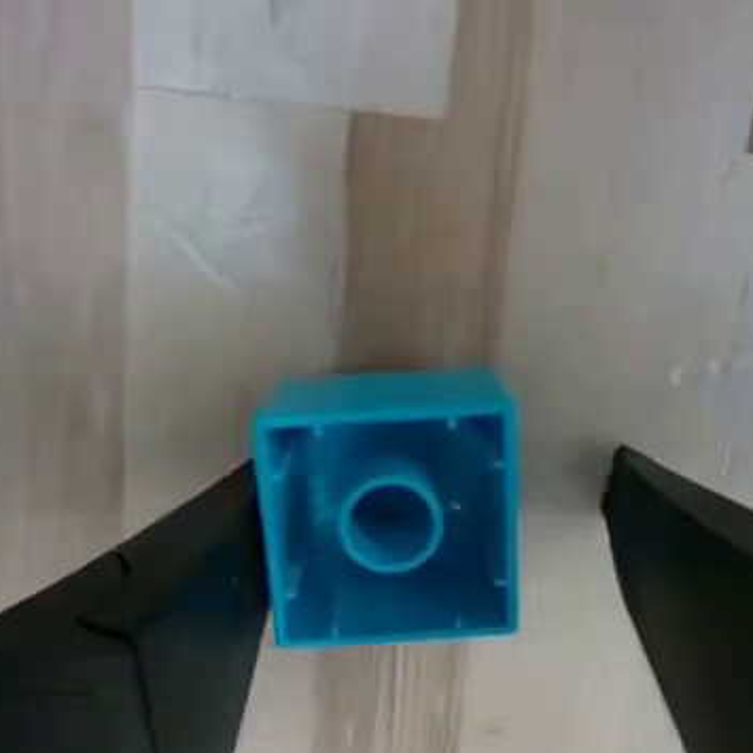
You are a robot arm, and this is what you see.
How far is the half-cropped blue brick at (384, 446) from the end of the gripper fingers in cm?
2.6

